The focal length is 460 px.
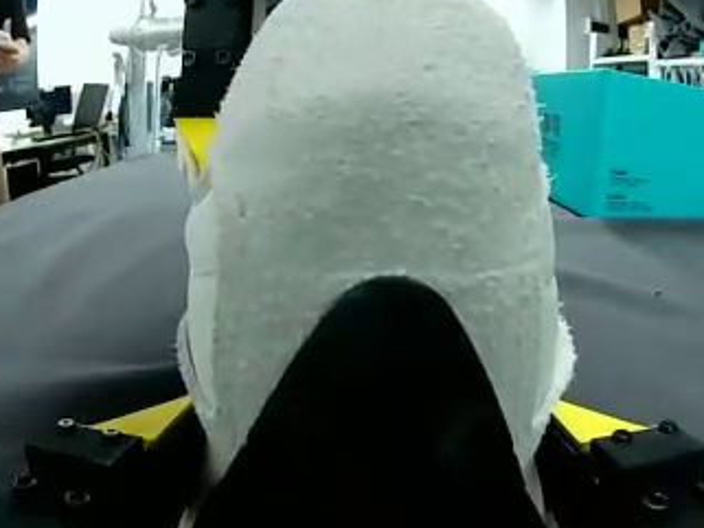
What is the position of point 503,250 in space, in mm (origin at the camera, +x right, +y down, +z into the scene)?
(25, -2, 73)

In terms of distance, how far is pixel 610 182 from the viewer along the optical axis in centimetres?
36.4

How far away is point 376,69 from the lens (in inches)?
2.86

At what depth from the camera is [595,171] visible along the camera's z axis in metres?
0.37

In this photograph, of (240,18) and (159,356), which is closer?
(240,18)

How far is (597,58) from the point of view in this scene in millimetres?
4136

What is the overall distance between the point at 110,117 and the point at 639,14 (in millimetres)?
4691

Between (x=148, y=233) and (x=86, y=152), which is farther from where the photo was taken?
(x=86, y=152)

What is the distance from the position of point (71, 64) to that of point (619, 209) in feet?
18.36

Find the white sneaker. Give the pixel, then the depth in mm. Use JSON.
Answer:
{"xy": [378, 139], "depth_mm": 72}

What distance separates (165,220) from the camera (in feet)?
1.24

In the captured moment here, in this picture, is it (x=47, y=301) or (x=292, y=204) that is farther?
(x=47, y=301)

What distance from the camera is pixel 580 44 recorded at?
4.21 m

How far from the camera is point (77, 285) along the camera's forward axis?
0.780ft

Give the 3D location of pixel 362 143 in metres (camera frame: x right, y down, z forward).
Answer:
(0.002, -0.019, 0.072)

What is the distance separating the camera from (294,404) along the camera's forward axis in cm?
6.8

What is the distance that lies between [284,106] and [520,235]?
46 millimetres
